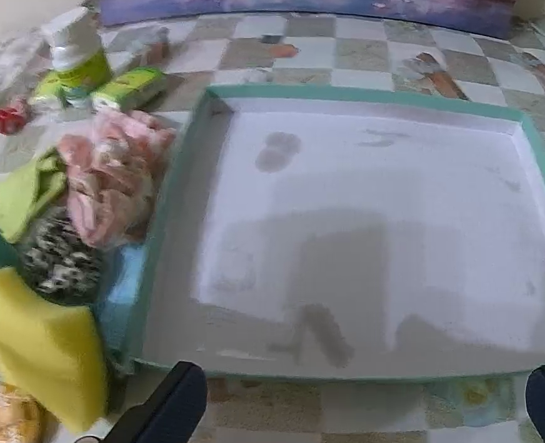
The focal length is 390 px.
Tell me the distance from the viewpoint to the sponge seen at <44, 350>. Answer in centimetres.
That's 16.9 cm.
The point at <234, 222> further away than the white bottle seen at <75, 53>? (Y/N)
N
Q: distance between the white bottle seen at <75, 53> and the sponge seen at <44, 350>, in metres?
Best guess: 0.295 m.
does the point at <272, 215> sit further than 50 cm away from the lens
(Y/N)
N
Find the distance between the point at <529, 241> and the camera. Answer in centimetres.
Maybe 24.4 cm.
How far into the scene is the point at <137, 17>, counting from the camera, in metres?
That's 0.492 m.
